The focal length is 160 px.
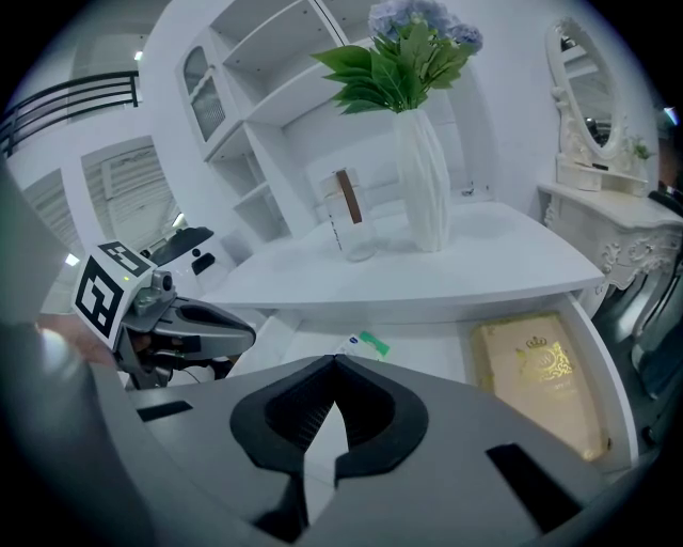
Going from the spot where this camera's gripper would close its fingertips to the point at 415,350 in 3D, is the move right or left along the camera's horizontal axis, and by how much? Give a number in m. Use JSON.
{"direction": "right", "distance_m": 0.137}

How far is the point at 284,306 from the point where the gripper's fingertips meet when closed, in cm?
19.3

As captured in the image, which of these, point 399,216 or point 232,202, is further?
point 232,202

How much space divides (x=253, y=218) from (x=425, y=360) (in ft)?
2.90

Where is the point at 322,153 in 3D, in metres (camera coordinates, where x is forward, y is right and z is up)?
(0.624, -0.072, 0.542)

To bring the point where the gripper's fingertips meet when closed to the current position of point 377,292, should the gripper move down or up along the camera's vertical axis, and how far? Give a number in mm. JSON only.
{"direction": "up", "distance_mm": 28}

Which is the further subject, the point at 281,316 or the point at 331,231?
the point at 331,231

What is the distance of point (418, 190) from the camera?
0.19 meters

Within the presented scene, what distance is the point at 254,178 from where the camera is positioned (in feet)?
2.47

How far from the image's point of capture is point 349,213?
0.24 m

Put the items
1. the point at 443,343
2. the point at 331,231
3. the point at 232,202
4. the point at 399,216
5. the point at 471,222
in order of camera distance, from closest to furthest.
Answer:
the point at 443,343
the point at 471,222
the point at 399,216
the point at 331,231
the point at 232,202

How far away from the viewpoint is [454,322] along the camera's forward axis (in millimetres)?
253

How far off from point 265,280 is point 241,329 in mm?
260

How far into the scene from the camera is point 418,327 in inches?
10.92

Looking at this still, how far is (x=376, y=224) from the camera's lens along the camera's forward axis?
0.46m

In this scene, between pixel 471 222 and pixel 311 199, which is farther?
pixel 311 199

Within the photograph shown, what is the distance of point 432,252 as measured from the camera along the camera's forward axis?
0.794ft

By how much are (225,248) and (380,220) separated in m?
1.25

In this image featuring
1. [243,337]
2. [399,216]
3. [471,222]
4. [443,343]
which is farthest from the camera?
[399,216]

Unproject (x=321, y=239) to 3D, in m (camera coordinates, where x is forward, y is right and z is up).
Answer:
(0.522, -0.057, 0.112)

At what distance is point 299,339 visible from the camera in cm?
36.4

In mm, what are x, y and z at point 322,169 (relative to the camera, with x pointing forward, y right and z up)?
(667, -75, 484)

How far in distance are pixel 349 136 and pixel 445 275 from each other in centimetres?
69.2

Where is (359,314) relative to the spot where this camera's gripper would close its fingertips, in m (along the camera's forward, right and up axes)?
(0.215, 0.048, -0.030)

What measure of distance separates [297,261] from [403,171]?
330 mm

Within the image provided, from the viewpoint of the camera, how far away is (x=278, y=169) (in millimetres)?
556

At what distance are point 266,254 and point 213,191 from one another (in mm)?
822
